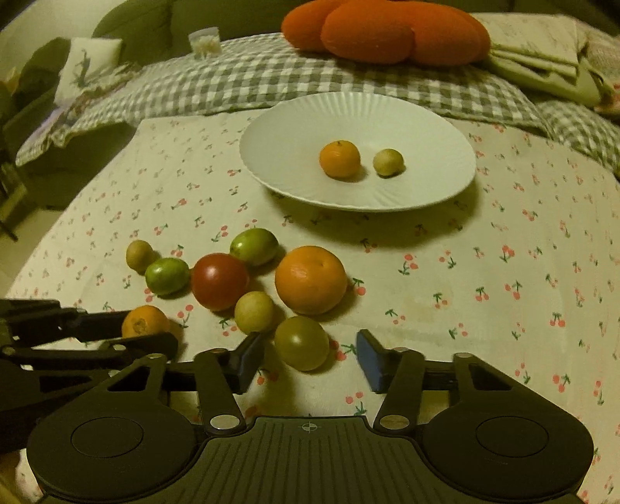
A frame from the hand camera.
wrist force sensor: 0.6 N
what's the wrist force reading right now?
The wrist force sensor reads 0.6 N.

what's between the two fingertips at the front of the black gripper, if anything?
A small round yellow-green fruit is between the fingertips.

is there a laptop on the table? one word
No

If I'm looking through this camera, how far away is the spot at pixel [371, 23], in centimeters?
27.0

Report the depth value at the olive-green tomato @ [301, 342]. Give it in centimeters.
14.5

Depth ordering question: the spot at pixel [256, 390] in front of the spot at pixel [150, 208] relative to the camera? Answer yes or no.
yes

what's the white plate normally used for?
serving or holding food

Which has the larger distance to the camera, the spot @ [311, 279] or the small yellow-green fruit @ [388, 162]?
small yellow-green fruit

